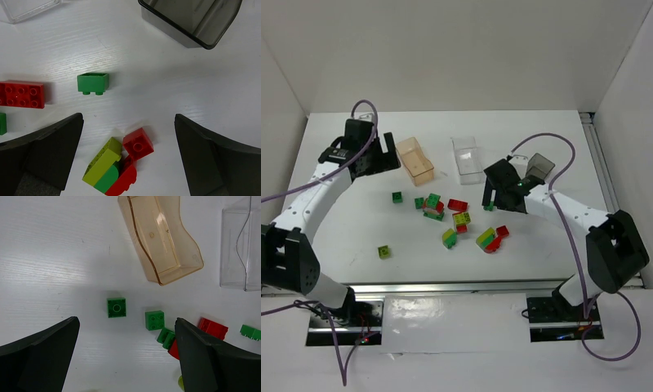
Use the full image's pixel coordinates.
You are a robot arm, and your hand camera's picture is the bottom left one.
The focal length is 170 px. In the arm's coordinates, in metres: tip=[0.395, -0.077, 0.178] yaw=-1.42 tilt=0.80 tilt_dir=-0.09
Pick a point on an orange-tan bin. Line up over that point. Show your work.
Orange-tan bin: at (176, 274)
Going straight down, the gripper lands at: (107, 303)
Offset right in the picture ≈ 0.113 m
Offset up in the picture ≈ 0.048 m
Picture right, in the arm's axes = (cos(yaw), sin(yaw)) = (cos(-1.42), sin(-1.42)) = (0.150, -0.989)
Picture up, in the arm's axes = (-sin(yaw), cos(yaw)) = (0.989, 0.150)
Move = offset right × picture right + offset up × picture up = 0.113 × (0.150, -0.989) + 0.048 × (0.989, 0.150) = (0.064, -0.105) m
New position = tip + move = (0.395, -0.077) + (0.064, -0.105) = (0.459, -0.182) m
Distance to move = √(0.064² + (-0.105)²) = 0.123 m
Lined up before moving (within 0.02 m)? 0.123 ≥ 0.02, so no
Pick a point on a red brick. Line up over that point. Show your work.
Red brick: at (173, 350)
Going straight down, the gripper lands at: (107, 303)
Offset right in the picture ≈ 0.104 m
Offset up in the picture ≈ -0.077 m
Picture right, in the arm's axes = (cos(yaw), sin(yaw)) = (cos(-1.42), sin(-1.42)) = (0.150, -0.989)
Picture up, in the arm's axes = (-sin(yaw), cos(yaw)) = (0.989, 0.150)
Move = offset right × picture right + offset up × picture up = 0.104 × (0.150, -0.989) + (-0.077) × (0.989, 0.150) = (-0.061, -0.114) m
New position = tip + move = (0.395, -0.077) + (-0.061, -0.114) = (0.334, -0.191) m
Distance to move = √((-0.061)² + (-0.114)²) = 0.129 m
Lined up before moving (within 0.02 m)? 0.129 ≥ 0.02, so no
